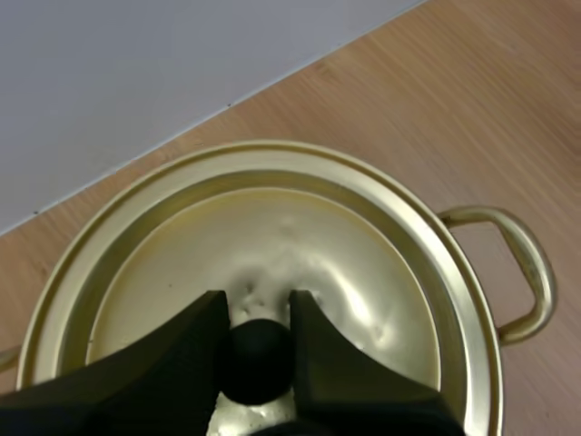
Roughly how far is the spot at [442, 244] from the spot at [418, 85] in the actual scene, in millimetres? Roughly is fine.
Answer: Straight-line distance, the spot at [442, 244] to the spot at [418, 85]: 167 mm.
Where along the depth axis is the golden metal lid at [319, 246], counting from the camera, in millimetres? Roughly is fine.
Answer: The distance between the lens and the golden metal lid at [319, 246] is 142 mm.
